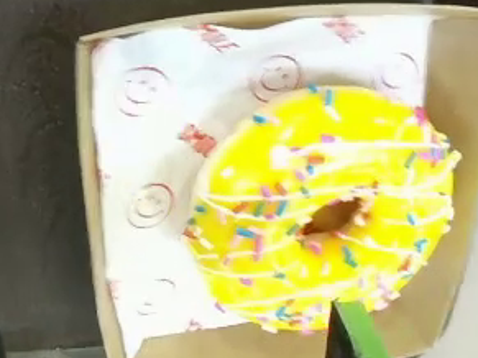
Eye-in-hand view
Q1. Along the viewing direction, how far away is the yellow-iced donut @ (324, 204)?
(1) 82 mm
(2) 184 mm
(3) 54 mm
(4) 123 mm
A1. (2) 184 mm

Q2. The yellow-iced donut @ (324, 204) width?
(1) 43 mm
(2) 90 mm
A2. (2) 90 mm

